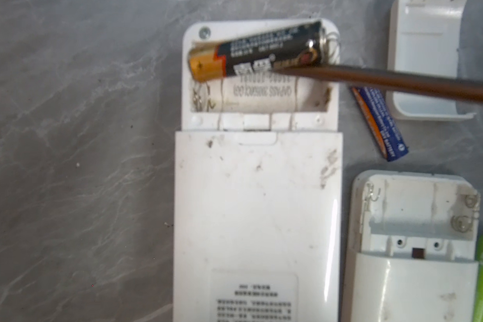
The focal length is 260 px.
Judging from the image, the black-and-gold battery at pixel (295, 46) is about 4 cm long.
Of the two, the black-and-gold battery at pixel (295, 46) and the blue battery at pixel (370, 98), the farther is the blue battery.
